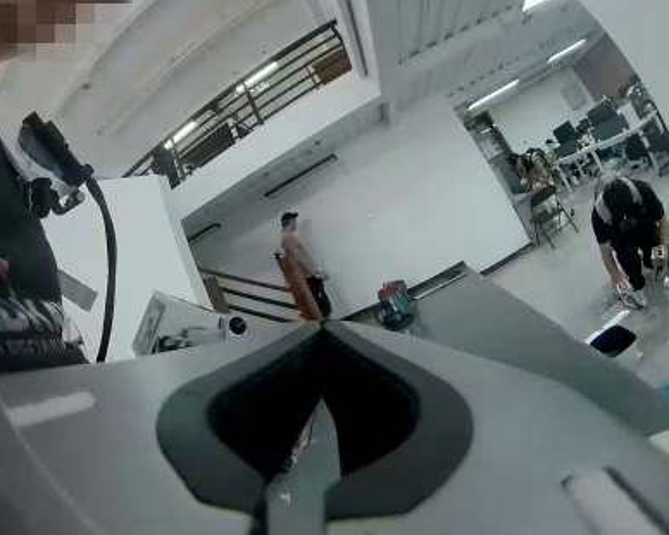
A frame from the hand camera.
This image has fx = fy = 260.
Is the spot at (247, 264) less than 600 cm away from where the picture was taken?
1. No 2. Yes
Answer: 2.
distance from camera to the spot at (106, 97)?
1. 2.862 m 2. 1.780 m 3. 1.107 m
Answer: 1.
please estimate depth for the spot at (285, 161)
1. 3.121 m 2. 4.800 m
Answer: 1.
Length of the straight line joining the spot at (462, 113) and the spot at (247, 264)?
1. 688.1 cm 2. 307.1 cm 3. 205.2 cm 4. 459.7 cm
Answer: 4.
